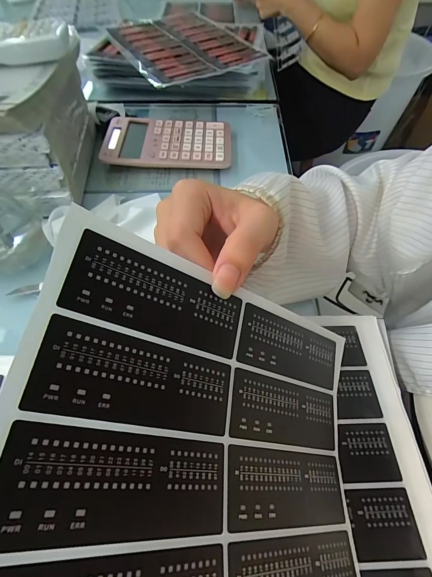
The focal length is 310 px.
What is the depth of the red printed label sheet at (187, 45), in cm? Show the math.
Endpoints: (108, 28), (268, 56)
Actual size ≈ 28.5 cm
Apparent size = √((268 - 108)² + (56 - 28)²) = 162 px
Depth = focal length · actual size / apparent size = 310 · 28.5 / 162 = 54.5 cm
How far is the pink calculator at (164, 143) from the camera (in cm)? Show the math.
Endpoints: (103, 140), (231, 147)
Actual size ≈ 18.6 cm
Apparent size = √((231 - 103)² + (147 - 140)²) = 128 px
Depth = focal length · actual size / apparent size = 310 · 18.6 / 128 = 45.0 cm
